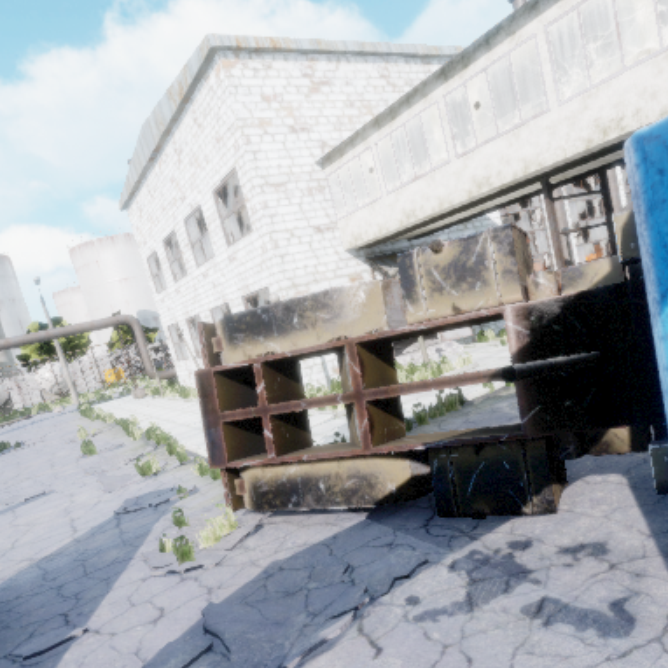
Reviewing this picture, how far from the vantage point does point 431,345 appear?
842 inches

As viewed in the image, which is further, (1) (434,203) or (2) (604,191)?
(1) (434,203)

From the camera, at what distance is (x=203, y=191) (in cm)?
2282

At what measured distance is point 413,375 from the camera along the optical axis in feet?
53.9

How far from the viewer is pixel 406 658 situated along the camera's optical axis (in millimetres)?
3969

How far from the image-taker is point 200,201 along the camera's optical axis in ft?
77.1

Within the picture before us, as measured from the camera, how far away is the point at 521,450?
5.74 meters

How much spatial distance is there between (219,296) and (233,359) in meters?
16.9

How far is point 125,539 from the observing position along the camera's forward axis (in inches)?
345

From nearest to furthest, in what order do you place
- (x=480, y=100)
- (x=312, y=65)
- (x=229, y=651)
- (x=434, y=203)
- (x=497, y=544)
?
(x=229, y=651)
(x=497, y=544)
(x=434, y=203)
(x=480, y=100)
(x=312, y=65)

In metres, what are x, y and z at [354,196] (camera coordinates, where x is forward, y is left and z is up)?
(20.26, -0.84, 4.75)

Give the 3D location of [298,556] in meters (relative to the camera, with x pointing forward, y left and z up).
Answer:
(6.34, 0.39, -2.59)

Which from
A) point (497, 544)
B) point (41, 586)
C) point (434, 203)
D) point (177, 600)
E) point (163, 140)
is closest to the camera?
point (497, 544)

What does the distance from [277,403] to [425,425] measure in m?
4.21

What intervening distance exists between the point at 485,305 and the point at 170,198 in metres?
23.3

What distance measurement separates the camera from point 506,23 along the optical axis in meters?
12.1

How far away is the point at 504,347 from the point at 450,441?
13.6 m

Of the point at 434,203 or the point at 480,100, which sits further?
the point at 480,100

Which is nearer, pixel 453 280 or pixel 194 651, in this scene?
pixel 194 651

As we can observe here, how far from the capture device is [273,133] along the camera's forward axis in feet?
62.6

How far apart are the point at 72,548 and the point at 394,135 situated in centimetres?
1630

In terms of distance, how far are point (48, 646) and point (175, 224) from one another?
23.3 m

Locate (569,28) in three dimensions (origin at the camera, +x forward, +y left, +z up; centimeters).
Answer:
(1380, -579, 737)
